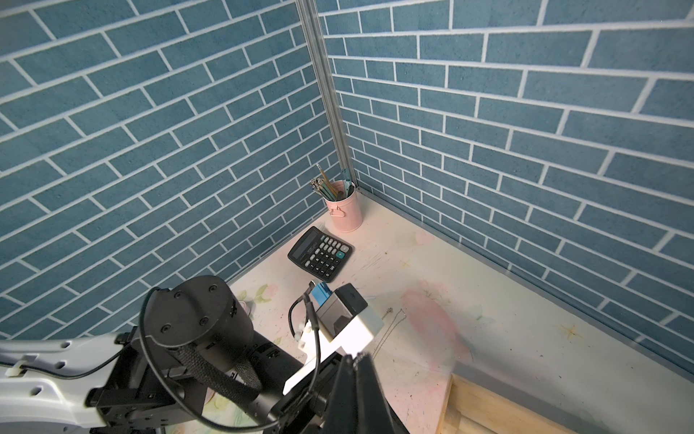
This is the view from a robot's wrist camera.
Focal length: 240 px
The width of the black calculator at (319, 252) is 0.15 m.
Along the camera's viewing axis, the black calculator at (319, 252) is 0.68 m out.
